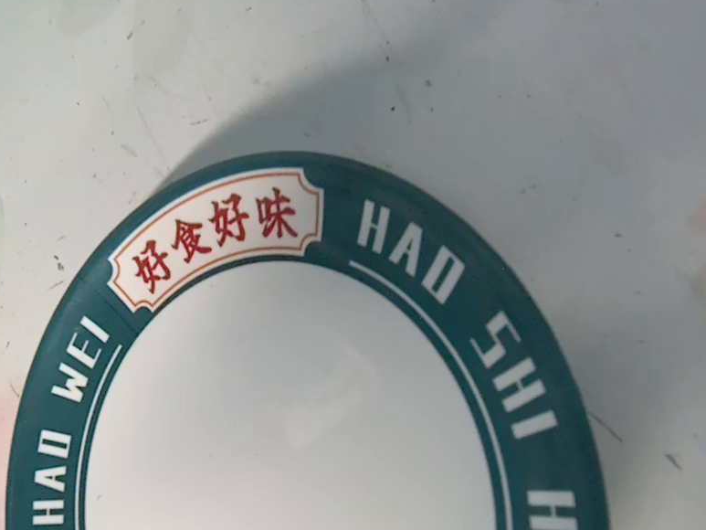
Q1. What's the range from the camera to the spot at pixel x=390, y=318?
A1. roughly 164 mm

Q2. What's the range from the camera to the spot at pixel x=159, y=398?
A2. roughly 190 mm

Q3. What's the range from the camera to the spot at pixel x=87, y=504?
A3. roughly 183 mm

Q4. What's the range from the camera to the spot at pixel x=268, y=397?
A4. roughly 181 mm

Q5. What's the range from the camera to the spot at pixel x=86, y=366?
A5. roughly 191 mm

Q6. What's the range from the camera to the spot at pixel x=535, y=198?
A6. roughly 179 mm

